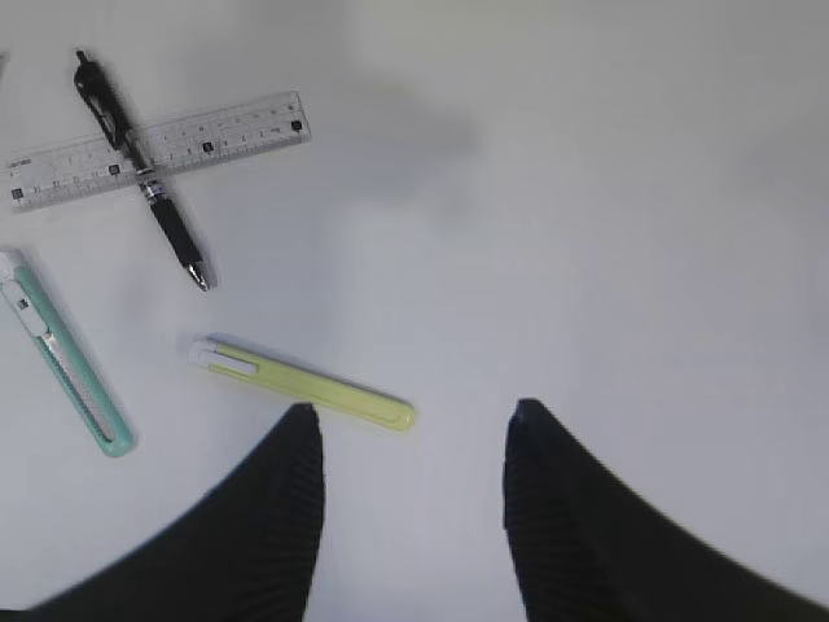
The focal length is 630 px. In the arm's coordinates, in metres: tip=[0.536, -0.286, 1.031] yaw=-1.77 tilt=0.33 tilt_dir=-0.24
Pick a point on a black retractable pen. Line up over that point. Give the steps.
Black retractable pen: pixel (93, 87)
Spot straight below the gripper: (397, 291)
Error right in the picture: about -0.162 m
Error up in the picture: about 0.112 m
Picture right, in the arm's axes = (cos(yaw), sin(yaw)) = (cos(-1.77), sin(-1.77)) = (-0.198, -0.980)
Picture up, in the arm's axes = (-sin(yaw), cos(yaw)) = (0.980, -0.198)
Move = error right * picture right + error up * picture up = -0.162 * (-0.198, -0.980) + 0.112 * (0.980, -0.198) = (0.142, 0.137) m
Target = tip + move = (0.536, -0.286) + (0.142, 0.137) = (0.678, -0.149) m
Distance to move = sqrt(0.142^2 + 0.137^2) = 0.197 m
Lined up before moving (within 0.02 m)? 0.197 >= 0.02, so no
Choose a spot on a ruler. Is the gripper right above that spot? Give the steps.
Ruler: pixel (49, 175)
Spot straight below the gripper: (397, 291)
Error right in the picture: about -0.182 m
Error up in the picture: about 0.063 m
Picture right, in the arm's axes = (cos(yaw), sin(yaw)) = (cos(-1.77), sin(-1.77)) = (-0.198, -0.980)
Picture up, in the arm's axes = (-sin(yaw), cos(yaw)) = (0.980, -0.198)
Move = error right * picture right + error up * picture up = -0.182 * (-0.198, -0.980) + 0.063 * (0.980, -0.198) = (0.098, 0.166) m
Target = tip + move = (0.536, -0.286) + (0.098, 0.166) = (0.634, -0.120) m
Distance to move = sqrt(0.098^2 + 0.166^2) = 0.193 m
Lined up (within 0.02 m)? 0.193 >= 0.02, so no
